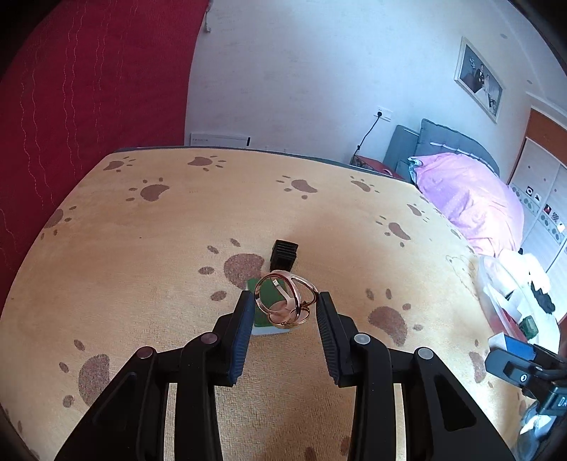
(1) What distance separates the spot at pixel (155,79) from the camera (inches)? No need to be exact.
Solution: About 19 inches.
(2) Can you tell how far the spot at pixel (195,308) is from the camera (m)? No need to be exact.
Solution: Approximately 0.15 metres.
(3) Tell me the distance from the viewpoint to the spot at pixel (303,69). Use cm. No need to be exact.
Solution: Depth: 110 centimetres.
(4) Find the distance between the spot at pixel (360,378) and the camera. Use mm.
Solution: That's 62 millimetres.
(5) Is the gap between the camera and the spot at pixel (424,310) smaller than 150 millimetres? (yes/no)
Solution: no
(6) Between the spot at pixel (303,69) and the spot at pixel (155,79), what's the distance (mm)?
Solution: Roughly 1009 millimetres.
